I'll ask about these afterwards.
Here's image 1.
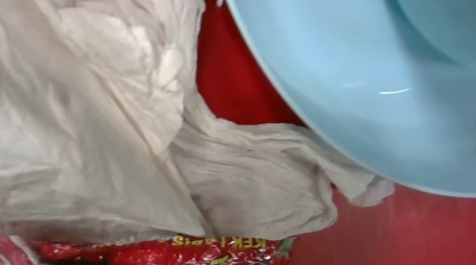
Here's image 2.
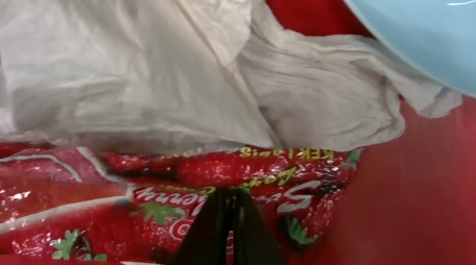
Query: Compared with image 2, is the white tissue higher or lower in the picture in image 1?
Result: lower
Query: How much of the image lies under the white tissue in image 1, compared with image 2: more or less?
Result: less
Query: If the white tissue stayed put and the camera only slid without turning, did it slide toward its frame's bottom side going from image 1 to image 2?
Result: yes
